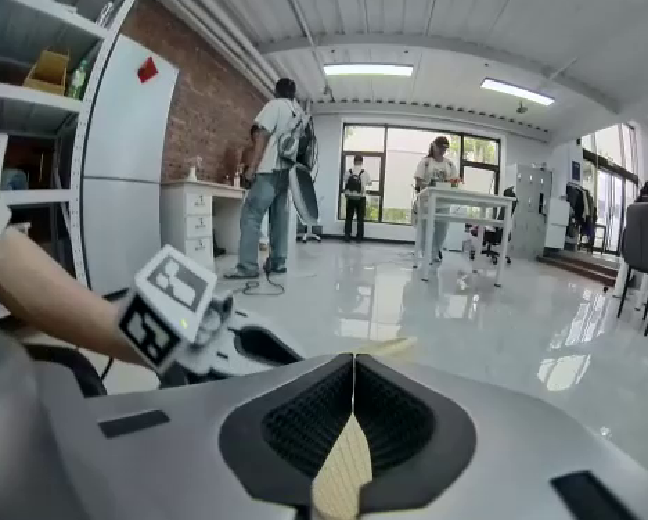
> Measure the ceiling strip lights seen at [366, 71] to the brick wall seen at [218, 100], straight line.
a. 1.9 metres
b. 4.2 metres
a
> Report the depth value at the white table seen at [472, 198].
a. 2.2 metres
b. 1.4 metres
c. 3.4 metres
b
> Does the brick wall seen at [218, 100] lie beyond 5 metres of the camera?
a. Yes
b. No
b
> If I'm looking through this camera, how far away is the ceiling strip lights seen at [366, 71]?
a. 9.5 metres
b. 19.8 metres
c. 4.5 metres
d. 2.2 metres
d
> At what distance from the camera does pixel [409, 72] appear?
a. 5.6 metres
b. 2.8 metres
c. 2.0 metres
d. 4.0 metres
c
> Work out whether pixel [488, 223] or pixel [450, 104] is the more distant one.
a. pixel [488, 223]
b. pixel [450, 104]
b
